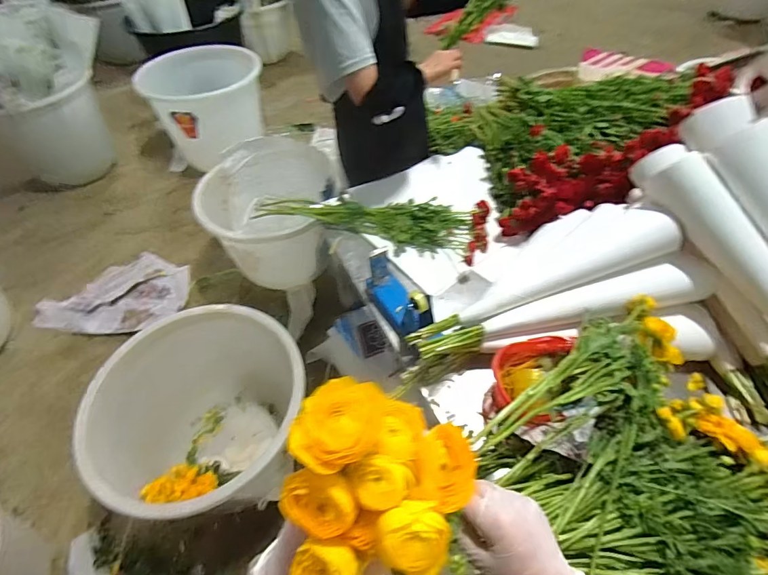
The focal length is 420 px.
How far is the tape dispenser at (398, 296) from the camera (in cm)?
83.5
